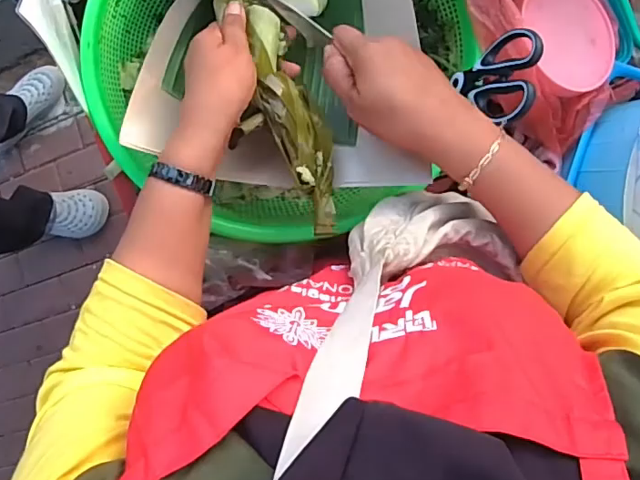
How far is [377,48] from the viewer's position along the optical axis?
0.400 meters

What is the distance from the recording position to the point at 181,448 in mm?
228

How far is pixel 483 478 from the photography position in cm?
18.1

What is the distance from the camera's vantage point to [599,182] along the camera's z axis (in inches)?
20.39

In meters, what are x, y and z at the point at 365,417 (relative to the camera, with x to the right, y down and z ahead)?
(0.017, 0.067, 0.201)

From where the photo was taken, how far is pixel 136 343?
0.377m

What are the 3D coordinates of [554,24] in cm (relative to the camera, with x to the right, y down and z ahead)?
(24.5, -21.9, 51.0)

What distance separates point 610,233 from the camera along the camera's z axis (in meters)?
0.372

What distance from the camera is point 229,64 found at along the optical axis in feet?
1.321

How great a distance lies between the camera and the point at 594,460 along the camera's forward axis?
0.619 feet

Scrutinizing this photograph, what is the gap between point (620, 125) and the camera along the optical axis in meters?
0.501

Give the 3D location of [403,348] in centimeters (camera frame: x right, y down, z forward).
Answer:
(4.1, 5.4, 27.1)
